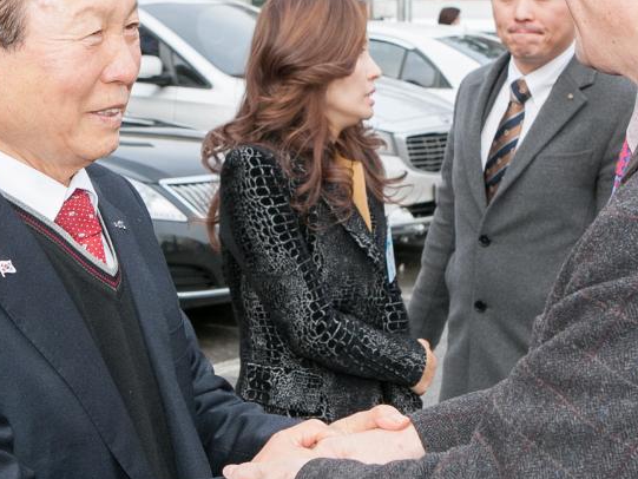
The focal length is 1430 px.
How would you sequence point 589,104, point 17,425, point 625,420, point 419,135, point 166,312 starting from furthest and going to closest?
point 419,135 → point 589,104 → point 166,312 → point 17,425 → point 625,420

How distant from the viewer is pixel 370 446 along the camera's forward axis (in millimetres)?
2286

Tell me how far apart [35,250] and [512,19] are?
2239 millimetres

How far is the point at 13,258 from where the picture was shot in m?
1.97

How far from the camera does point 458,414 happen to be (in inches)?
90.0

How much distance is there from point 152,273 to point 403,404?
133cm

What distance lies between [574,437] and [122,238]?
0.91 m

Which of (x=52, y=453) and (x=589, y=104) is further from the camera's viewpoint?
(x=589, y=104)

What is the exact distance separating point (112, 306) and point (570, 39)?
84.4 inches

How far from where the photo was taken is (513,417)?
1688 mm

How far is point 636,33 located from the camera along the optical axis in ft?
5.97

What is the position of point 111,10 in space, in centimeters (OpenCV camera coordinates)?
(-30, -33, 207)

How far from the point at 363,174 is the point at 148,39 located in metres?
7.39

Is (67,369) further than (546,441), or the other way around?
(67,369)

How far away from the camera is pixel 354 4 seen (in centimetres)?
364

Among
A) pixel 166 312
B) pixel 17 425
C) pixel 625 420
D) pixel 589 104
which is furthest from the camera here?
pixel 589 104

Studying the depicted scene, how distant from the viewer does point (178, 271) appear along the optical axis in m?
7.77

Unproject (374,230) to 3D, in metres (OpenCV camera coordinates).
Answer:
(0.14, -0.02, 3.61)

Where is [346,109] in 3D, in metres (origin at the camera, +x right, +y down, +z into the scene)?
(0.07, -0.33, 3.57)

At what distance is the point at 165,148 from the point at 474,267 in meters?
4.64

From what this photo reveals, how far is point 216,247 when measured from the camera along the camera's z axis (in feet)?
11.8

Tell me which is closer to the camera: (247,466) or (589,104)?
(247,466)

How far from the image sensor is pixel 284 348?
341cm
